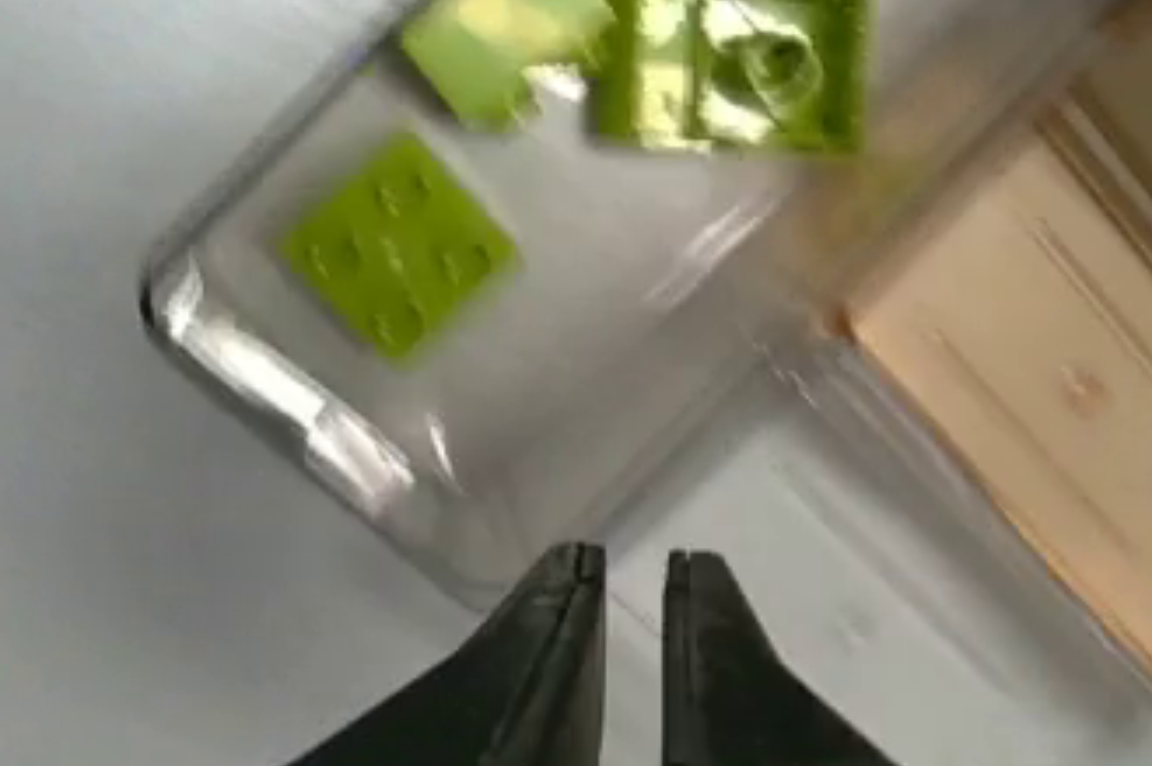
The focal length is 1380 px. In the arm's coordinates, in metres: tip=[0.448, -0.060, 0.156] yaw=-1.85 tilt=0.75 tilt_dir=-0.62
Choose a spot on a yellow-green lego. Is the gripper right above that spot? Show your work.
Yellow-green lego: at (397, 246)
Going straight down, the gripper lands at: (462, 388)
Gap right in the image ≈ -0.014 m
Gap up in the image ≈ 0.030 m
Image right, in the arm's axes = (cos(yaw), sin(yaw)) = (cos(-1.85), sin(-1.85)) = (-0.276, -0.961)
Image up, in the arm's axes = (-sin(yaw), cos(yaw)) = (0.961, -0.276)
Move = gap right * image right + gap up * image up = -0.014 * (-0.276, -0.961) + 0.030 * (0.961, -0.276) = (0.033, 0.005) m
New position = tip + move = (0.448, -0.060) + (0.033, 0.005) = (0.481, -0.055) m
Distance to move = sqrt(0.033^2 + 0.005^2) = 0.033 m
Lined up (within 0.02 m)? 0.033 >= 0.02, so no
